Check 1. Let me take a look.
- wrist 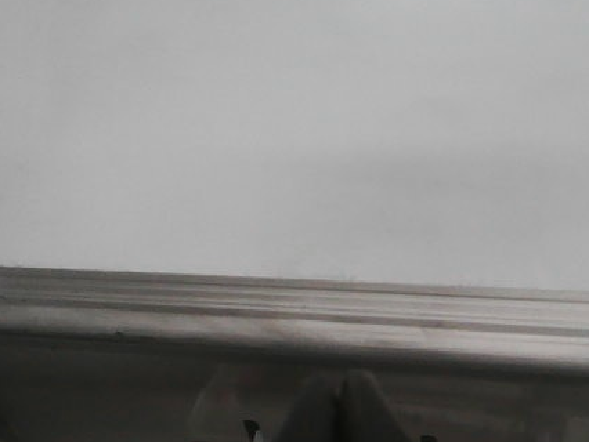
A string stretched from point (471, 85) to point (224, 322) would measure 0.093 metres.
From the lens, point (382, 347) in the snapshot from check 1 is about 0.178 metres away.
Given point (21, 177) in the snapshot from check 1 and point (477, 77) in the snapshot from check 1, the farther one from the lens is point (21, 177) in the snapshot from check 1.
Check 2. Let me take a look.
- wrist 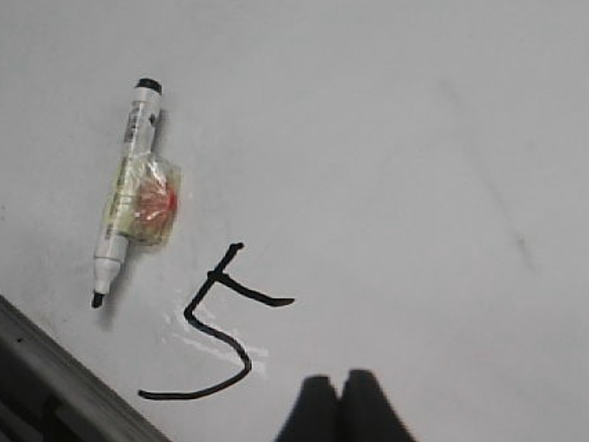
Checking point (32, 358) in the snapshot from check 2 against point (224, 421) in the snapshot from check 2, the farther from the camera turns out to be point (32, 358) in the snapshot from check 2.
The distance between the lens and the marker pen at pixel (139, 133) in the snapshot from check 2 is 0.375 metres.
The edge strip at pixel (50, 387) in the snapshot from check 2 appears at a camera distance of 0.366 metres.
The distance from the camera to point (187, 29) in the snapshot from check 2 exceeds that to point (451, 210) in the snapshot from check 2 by 0.115 metres.
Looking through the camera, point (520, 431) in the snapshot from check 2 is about 0.260 metres away.
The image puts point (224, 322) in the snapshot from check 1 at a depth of 0.188 metres.
